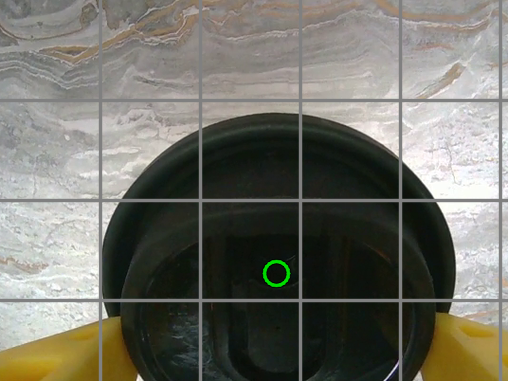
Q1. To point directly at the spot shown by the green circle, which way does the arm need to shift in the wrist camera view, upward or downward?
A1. up

